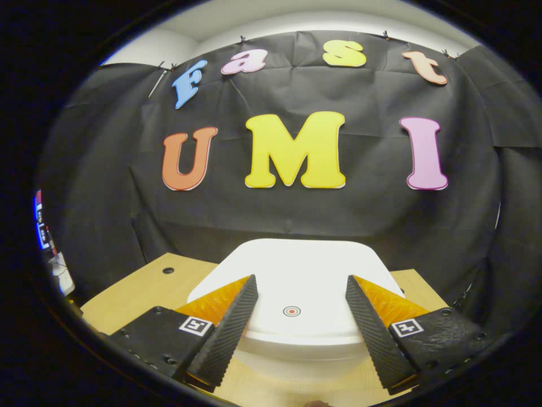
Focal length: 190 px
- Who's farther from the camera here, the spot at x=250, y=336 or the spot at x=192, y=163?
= spot at x=192, y=163
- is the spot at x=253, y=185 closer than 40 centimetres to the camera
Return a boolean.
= false
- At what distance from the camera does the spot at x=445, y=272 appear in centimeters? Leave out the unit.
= 43.8
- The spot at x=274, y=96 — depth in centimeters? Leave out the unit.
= 58.3
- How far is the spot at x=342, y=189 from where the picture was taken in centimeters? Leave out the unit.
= 55.6
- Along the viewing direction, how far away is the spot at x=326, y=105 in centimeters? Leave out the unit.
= 53.4
